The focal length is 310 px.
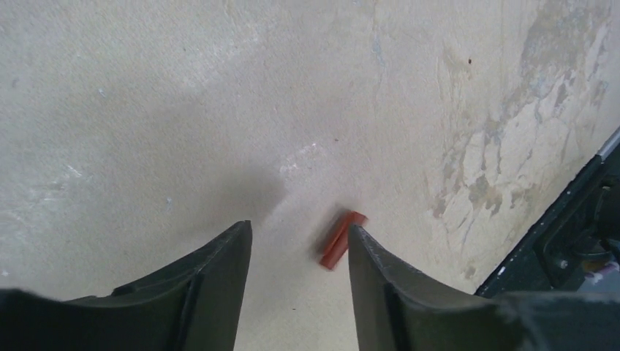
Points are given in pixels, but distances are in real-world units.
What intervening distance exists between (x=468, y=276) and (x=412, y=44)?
20.4cm

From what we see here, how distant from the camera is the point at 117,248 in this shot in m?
0.15

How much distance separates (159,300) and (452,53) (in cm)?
23.5

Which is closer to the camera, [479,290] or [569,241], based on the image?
[479,290]

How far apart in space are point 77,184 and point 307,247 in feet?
0.41

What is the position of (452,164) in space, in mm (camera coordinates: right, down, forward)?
(107, -11, 244)

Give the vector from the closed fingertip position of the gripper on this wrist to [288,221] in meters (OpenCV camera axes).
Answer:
(-0.008, 0.002, 0.044)

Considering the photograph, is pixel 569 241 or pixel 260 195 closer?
pixel 260 195

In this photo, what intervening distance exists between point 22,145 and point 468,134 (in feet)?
0.89

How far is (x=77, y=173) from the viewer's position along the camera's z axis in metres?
0.14

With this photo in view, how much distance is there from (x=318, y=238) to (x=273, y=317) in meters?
0.06

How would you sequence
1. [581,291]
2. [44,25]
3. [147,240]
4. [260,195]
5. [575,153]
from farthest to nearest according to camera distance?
1. [581,291]
2. [575,153]
3. [260,195]
4. [147,240]
5. [44,25]

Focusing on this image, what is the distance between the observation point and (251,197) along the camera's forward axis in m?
0.18

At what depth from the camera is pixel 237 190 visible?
0.17m

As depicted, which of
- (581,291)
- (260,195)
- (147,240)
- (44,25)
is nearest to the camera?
(44,25)

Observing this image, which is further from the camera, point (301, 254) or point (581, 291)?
point (581, 291)

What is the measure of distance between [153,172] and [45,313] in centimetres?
12.7

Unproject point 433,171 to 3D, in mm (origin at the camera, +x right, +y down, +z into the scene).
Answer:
(90, -5, 236)

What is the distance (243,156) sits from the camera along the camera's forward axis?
0.17 m

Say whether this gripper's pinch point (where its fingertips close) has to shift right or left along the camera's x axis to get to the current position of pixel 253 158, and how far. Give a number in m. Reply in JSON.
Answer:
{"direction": "left", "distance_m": 0.026}

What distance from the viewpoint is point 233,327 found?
0.11 metres

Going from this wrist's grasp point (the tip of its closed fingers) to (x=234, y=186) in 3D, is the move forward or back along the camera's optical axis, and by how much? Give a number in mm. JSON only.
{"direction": "forward", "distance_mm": 25}

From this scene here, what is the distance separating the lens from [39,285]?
0.469ft

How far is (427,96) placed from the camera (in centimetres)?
22.0

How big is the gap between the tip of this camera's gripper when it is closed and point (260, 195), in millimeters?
43

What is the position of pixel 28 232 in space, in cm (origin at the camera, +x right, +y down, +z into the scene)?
(-12.7, 2.4, 13.8)

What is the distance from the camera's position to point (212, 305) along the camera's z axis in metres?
0.09
